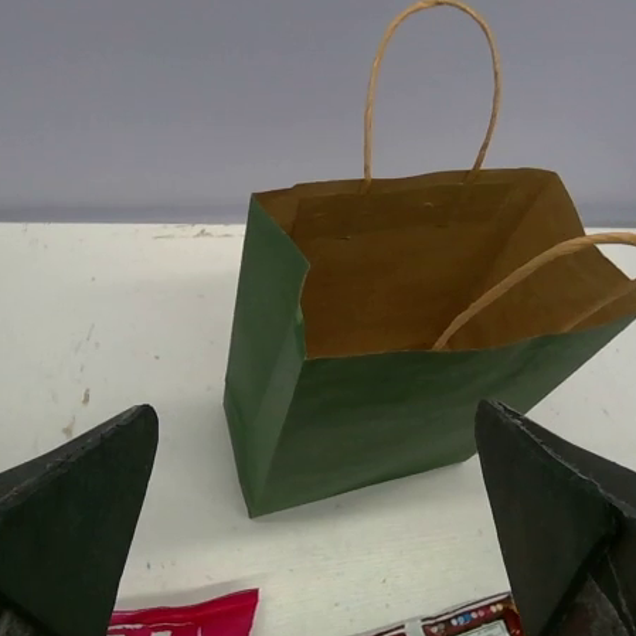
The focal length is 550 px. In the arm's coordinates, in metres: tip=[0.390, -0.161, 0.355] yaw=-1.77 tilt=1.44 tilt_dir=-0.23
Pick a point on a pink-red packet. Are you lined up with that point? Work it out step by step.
Pink-red packet: at (214, 626)
Where the gripper would land if lowered straight down: (240, 587)
Error right in the image ≈ -0.015 m
Error up in the image ≈ -0.027 m
Image right, in the arm's axes = (cos(yaw), sin(yaw)) = (cos(-1.77), sin(-1.77)) = (-0.198, -0.980)
Image up, in the arm's axes = (-sin(yaw), cos(yaw)) = (0.980, -0.198)
Move = error right × image right + error up × image up = -0.015 × (-0.198, -0.980) + (-0.027) × (0.980, -0.198) = (-0.023, 0.020) m
New position = tip + move = (0.390, -0.161) + (-0.023, 0.020) = (0.367, -0.141) m
Distance to move = √((-0.023)² + 0.020²) = 0.030 m
Lined up (within 0.02 m)? 0.030 ≥ 0.02, so no
